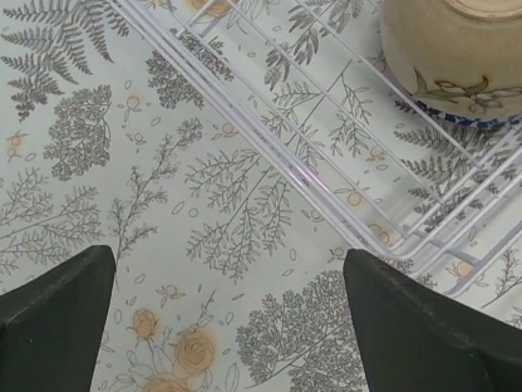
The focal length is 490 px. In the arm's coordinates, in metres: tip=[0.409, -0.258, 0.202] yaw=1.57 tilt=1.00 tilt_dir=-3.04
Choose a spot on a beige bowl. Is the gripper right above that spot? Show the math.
Beige bowl: at (502, 0)
Spot straight below the gripper: (275, 258)
Gap right in the picture ≈ 0.110 m
Gap up in the picture ≈ 0.113 m
Picture right, in the arm's axes = (cos(yaw), sin(yaw)) = (cos(1.57), sin(1.57)) = (0.001, 1.000)
Picture up, in the arm's axes = (-sin(yaw), cos(yaw)) = (-1.000, 0.001)
Move = gap right × picture right + gap up × picture up = 0.110 × (0.001, 1.000) + 0.113 × (-1.000, 0.001) = (-0.113, 0.110) m
Target = tip + move = (0.409, -0.258) + (-0.113, 0.110) = (0.296, -0.148) m
Length of the move = √((-0.113)² + 0.110²) = 0.158 m
Lined up (within 0.02 m)? 0.158 ≥ 0.02, so no
